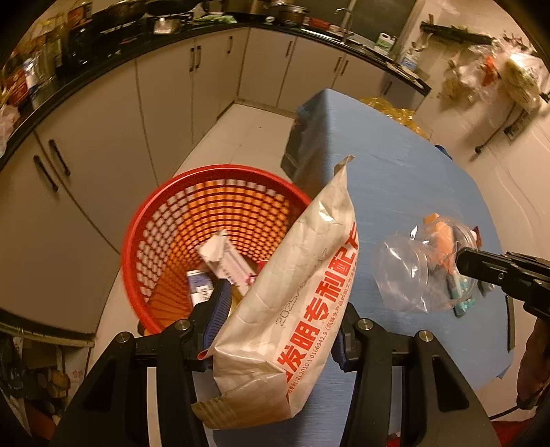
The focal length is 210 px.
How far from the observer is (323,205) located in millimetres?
89

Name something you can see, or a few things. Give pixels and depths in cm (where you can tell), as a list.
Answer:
- white paper bag (299,274): 7.6 cm
- clear plastic cup (402,274)
- red mesh basket (144,220)

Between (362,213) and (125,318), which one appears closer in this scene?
(362,213)

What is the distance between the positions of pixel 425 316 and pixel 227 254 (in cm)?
29.1

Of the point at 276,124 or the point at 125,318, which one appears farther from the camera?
the point at 276,124

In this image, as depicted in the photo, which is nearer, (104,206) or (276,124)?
(104,206)

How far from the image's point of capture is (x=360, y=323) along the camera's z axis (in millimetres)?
76

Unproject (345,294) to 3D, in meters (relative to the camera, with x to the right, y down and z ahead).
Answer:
(0.029, 0.027, 0.080)

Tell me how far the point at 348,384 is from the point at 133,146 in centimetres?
89.0

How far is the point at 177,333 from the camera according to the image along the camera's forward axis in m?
0.068

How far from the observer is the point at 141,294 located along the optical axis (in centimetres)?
15.3

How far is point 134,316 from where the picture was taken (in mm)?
701

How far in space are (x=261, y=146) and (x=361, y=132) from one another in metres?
1.105

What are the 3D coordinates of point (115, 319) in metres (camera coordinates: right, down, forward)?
(-0.690, 0.398, 0.662)

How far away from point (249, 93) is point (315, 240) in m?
1.883

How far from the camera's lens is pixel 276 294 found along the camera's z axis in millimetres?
72

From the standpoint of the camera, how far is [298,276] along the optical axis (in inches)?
3.01

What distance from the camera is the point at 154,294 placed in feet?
0.606
